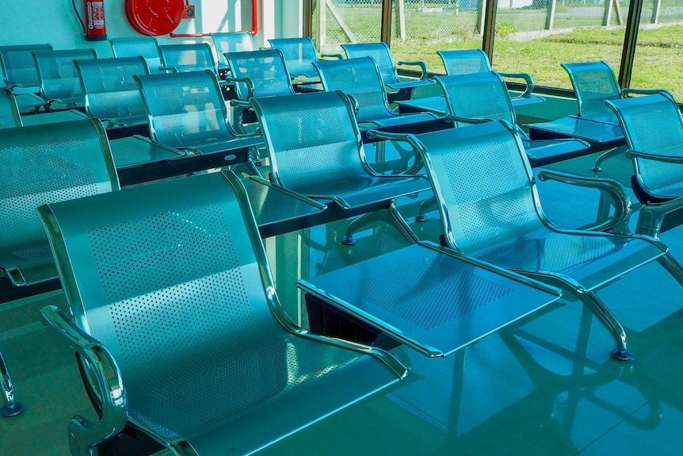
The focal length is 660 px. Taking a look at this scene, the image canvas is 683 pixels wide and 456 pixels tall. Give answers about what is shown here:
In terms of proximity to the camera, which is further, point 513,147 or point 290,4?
point 290,4

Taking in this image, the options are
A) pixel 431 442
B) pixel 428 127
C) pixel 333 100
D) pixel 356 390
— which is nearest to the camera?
pixel 356 390

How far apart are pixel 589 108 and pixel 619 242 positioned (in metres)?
2.61

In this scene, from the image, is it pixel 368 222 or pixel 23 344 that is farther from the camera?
pixel 368 222

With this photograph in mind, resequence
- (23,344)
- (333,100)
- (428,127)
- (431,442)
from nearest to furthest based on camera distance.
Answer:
(431,442) < (23,344) < (333,100) < (428,127)

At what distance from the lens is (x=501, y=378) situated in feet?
7.61

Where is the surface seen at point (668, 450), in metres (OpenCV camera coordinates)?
(0.99, 0.67, 1.98)

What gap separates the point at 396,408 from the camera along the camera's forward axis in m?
2.16

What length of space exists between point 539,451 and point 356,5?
26.2ft

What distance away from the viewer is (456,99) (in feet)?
13.3

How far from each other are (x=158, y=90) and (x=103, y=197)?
2.11 m

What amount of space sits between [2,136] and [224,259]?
105cm

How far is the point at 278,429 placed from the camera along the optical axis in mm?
1379

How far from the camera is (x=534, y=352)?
250 cm

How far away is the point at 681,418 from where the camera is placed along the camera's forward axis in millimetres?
2129

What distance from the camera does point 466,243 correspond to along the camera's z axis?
232cm

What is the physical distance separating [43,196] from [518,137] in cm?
180

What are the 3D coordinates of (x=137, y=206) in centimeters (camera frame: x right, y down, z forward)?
(-52, -5, 168)

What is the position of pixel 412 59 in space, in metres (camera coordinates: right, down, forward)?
(0.96, -2.27, 8.84)

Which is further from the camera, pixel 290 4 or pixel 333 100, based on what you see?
pixel 290 4

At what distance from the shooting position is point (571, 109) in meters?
6.89

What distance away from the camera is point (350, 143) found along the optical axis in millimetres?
3225

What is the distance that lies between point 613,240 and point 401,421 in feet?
3.50
